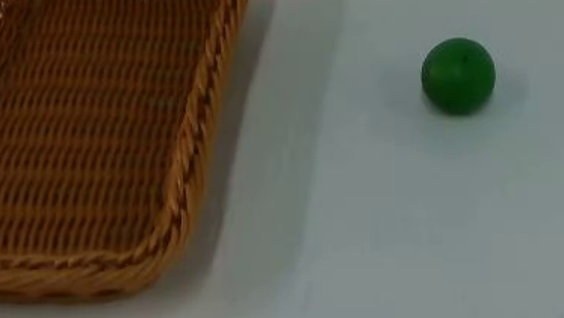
> Ignoring the half of the frame that the green ball is in, which half remains to look at, left or right?
left
> Would tapping the green ball from the left move it closer to the middle of the image?
no
> Reading the photo left to right like a line of English text, do you come to the basket at [88, 14] after or before the photo's centre?
before
